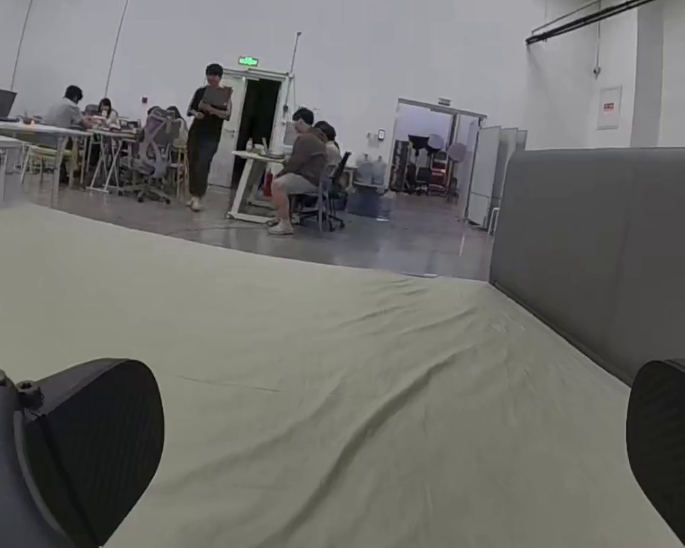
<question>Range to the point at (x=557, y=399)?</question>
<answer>Close to 698 millimeters.</answer>
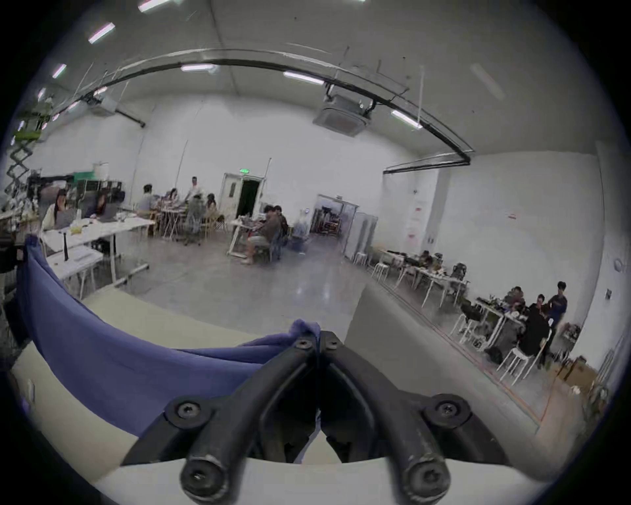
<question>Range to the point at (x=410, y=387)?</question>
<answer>Close to 524 millimeters.</answer>
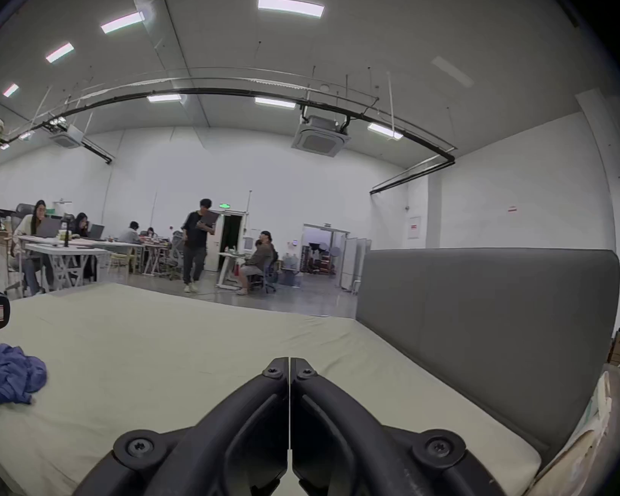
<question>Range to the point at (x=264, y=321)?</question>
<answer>Close to 1160 millimeters.</answer>
